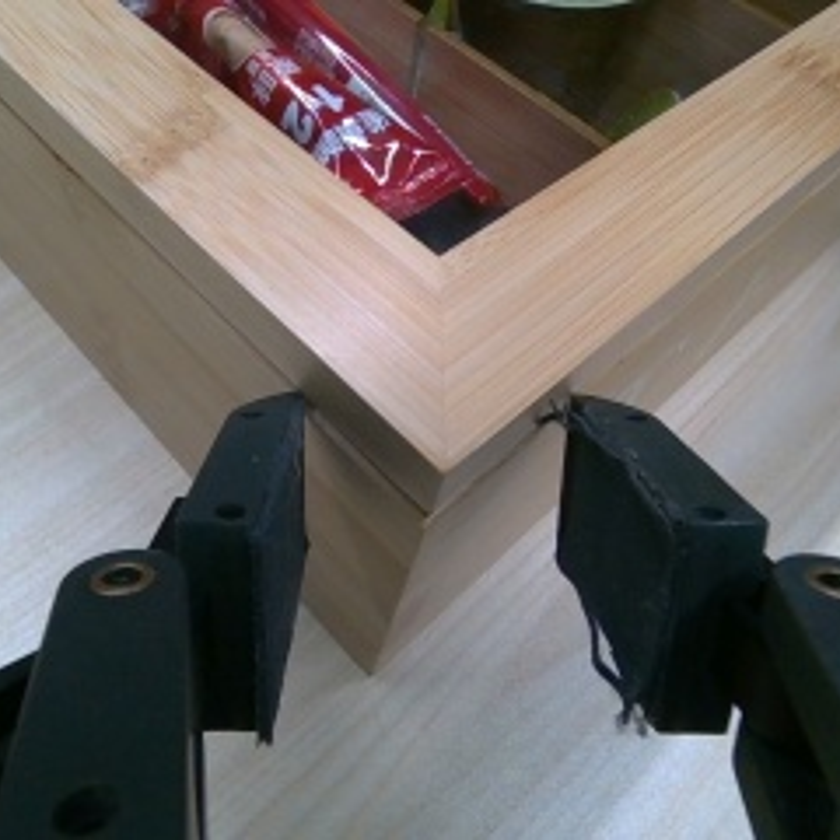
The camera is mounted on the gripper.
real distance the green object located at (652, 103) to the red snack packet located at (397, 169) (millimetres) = 90
